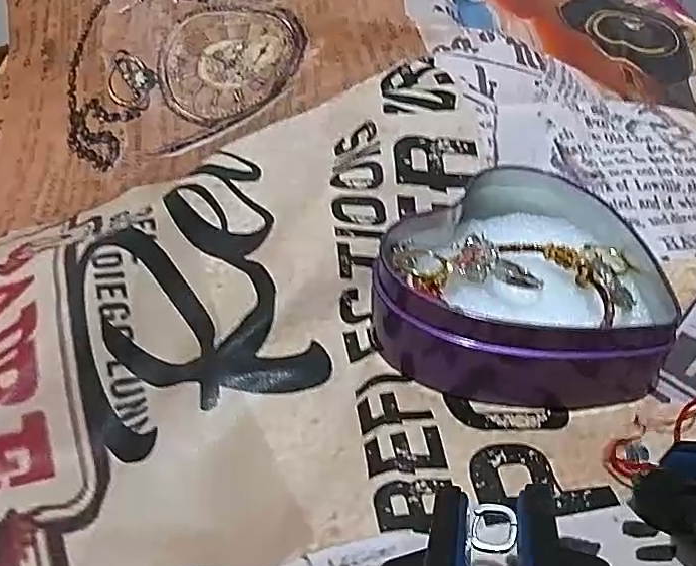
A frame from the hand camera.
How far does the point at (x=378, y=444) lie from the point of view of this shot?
The depth is 17.4 centimetres.

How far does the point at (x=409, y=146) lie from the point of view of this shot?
The depth is 27.3 centimetres.

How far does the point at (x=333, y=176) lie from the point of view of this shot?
The depth is 26.8 centimetres.

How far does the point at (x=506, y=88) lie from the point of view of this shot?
The depth is 38.1 centimetres.

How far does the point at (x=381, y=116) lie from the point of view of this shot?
The depth is 29.3 centimetres.

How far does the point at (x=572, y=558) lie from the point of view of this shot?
The depth is 8.6 centimetres.

